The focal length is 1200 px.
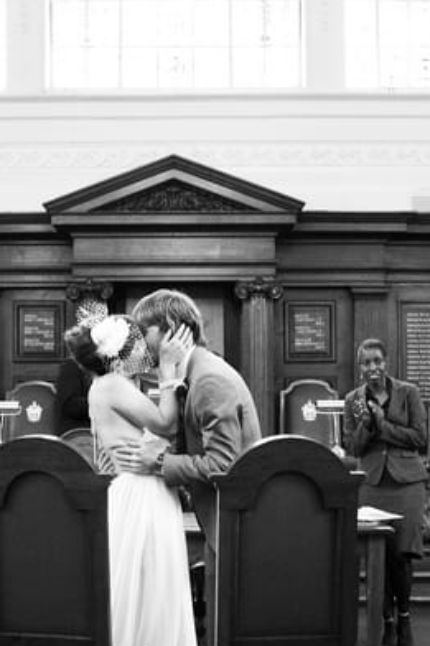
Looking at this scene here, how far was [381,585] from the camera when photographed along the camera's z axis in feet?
19.3

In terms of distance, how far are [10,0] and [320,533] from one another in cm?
964

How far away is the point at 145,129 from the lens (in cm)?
1173

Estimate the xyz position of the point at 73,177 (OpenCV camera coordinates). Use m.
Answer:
(-1.36, -1.38, 11.60)

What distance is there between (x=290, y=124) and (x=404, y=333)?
230 cm

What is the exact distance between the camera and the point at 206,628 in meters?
4.45

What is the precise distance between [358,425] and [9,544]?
3.47m

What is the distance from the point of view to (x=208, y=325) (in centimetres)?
1133

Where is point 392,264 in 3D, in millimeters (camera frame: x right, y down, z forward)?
(1681, -543, 11517)

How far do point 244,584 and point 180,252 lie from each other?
752cm

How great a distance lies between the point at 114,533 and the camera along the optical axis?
13.0ft

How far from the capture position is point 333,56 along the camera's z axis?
12115 mm

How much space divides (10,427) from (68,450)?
7146 mm

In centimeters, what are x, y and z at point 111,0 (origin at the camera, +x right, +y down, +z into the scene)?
(-105, -321, 1231)

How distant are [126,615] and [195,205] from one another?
725 centimetres

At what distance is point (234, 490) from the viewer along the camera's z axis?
11.4 feet

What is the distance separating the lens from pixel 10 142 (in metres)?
11.7

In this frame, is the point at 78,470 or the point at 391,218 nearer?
the point at 78,470

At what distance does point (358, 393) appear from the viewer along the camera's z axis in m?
6.81

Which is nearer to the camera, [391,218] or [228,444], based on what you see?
[228,444]
